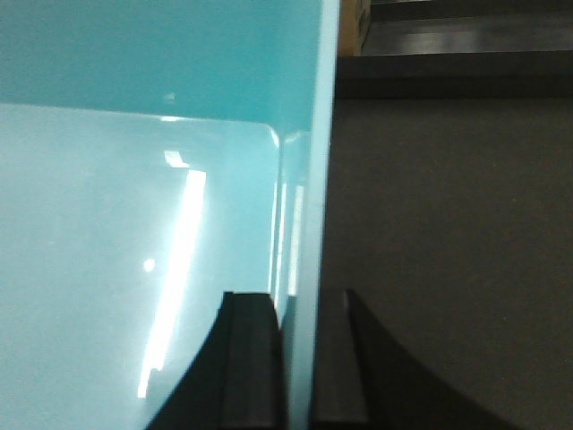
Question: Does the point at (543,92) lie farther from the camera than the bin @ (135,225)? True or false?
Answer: True

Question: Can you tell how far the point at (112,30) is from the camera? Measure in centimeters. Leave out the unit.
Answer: 18.9

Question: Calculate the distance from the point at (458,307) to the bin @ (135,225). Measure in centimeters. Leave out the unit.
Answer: 39.6

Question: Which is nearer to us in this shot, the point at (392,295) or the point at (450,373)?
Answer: point at (450,373)

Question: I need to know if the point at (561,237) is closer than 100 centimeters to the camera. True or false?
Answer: True

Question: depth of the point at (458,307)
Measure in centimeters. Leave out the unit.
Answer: 48.9

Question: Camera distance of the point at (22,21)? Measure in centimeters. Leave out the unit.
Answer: 18.9

